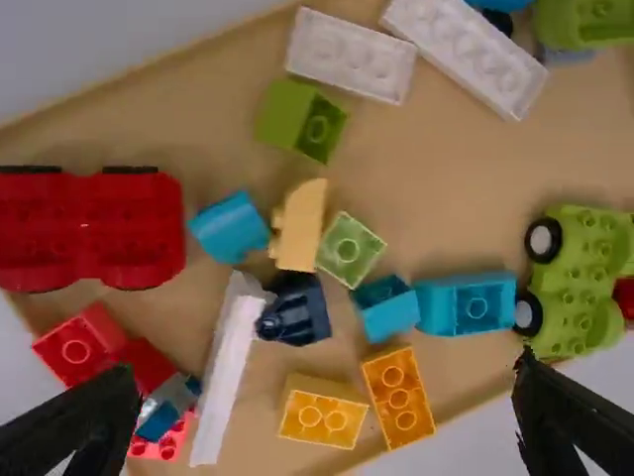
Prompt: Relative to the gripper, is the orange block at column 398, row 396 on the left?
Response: Nope.

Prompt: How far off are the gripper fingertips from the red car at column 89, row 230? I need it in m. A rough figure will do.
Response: Approximately 0.15 meters.

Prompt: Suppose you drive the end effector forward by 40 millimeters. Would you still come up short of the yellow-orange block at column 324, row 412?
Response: Yep.

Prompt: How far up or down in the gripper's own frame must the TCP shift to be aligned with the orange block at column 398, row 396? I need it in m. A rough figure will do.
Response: Down by 0.12 meters.

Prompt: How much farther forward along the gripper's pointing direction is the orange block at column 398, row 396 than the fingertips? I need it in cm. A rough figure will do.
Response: Approximately 10 centimeters.

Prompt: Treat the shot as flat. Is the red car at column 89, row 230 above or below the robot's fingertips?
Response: Above.

